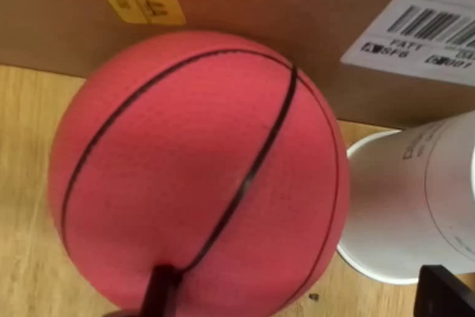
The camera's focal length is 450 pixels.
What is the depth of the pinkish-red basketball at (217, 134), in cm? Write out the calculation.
Actual span ~ 8.0 cm
Endpoints: (166, 263), (255, 43)
Span in pixels = sqrt((255 - 166)**2 + (263 - 43)**2) = 237 px
Depth = focal length * actual span / span in pixels = 450 * 8.0 / 237 = 15.2 cm
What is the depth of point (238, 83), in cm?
14.2
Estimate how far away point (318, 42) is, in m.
0.17
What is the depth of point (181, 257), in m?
0.15
